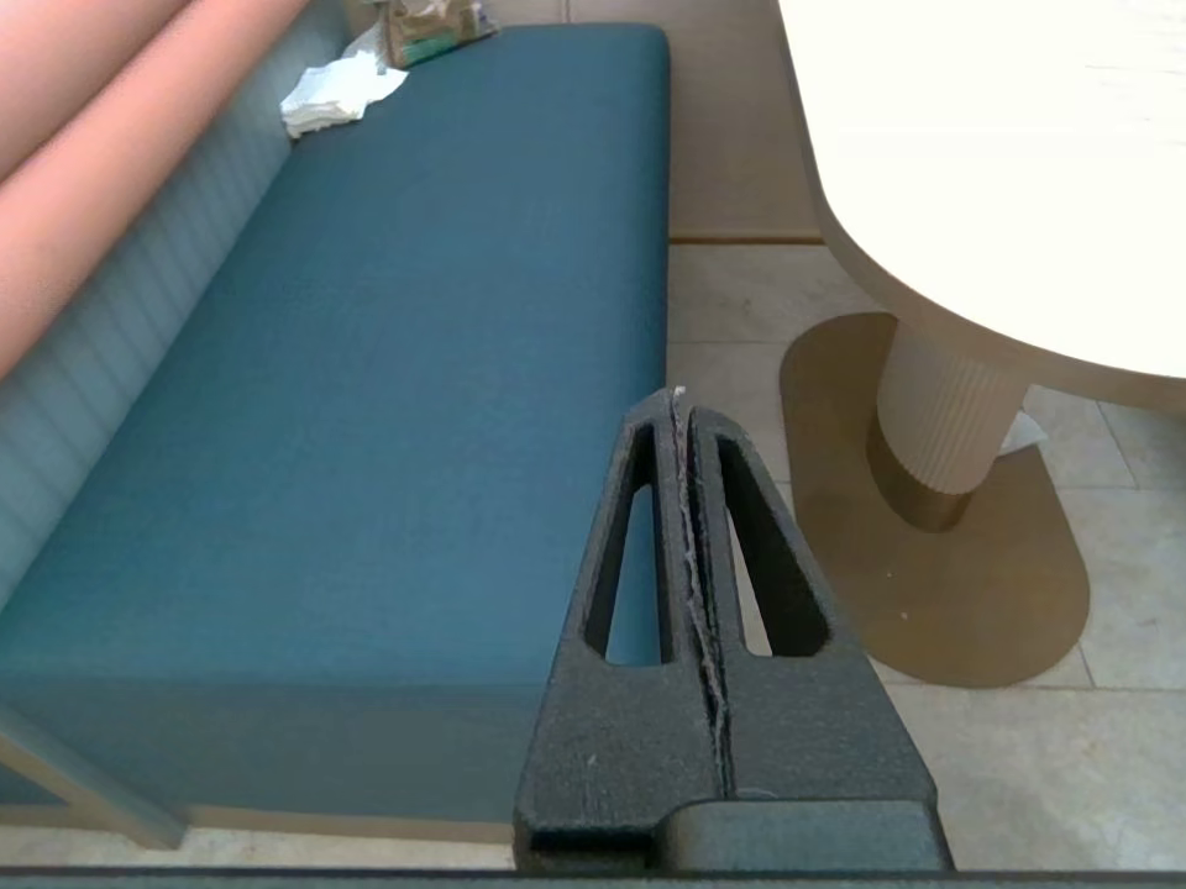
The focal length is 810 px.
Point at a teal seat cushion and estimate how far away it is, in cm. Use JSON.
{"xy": [365, 408], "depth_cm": 70.3}
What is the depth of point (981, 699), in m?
1.017
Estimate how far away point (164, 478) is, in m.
0.654
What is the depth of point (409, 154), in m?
1.016
